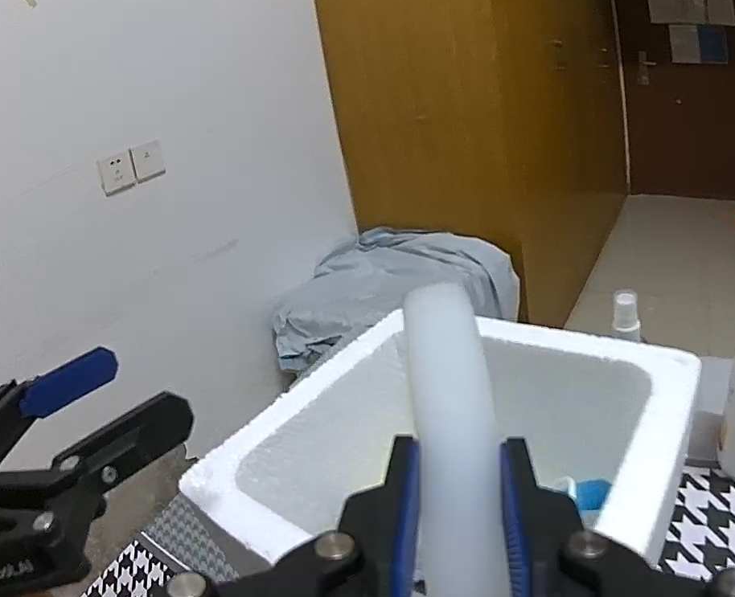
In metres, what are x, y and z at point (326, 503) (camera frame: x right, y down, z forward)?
(-0.024, 0.106, 0.242)

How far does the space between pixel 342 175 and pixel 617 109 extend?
2.371m

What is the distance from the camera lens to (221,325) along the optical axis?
4.240 ft

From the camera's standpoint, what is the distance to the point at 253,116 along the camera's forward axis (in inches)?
51.41

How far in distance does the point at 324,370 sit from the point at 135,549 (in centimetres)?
29.2

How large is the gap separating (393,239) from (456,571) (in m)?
1.526

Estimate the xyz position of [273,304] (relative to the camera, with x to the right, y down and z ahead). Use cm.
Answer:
(-28.0, 1.7, 144.3)

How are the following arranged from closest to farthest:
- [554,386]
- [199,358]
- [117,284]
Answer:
[554,386] < [117,284] < [199,358]

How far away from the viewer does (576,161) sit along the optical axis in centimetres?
196.6

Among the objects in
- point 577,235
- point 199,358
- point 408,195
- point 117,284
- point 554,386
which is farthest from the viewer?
point 577,235

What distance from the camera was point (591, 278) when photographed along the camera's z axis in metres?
2.262

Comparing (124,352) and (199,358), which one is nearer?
(124,352)

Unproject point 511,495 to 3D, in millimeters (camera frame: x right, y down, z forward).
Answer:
(28, 40, 90)

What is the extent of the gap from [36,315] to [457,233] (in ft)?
3.968

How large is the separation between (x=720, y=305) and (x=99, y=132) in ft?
7.614

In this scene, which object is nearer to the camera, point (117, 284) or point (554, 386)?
point (554, 386)

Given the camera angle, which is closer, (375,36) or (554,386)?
(554,386)

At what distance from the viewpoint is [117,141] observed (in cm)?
99.0

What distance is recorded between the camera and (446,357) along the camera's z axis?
131mm

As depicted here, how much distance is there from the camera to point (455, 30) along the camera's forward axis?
4.006 feet

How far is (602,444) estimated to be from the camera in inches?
8.65

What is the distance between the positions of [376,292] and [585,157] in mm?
1421

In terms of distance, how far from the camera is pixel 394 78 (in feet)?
4.581
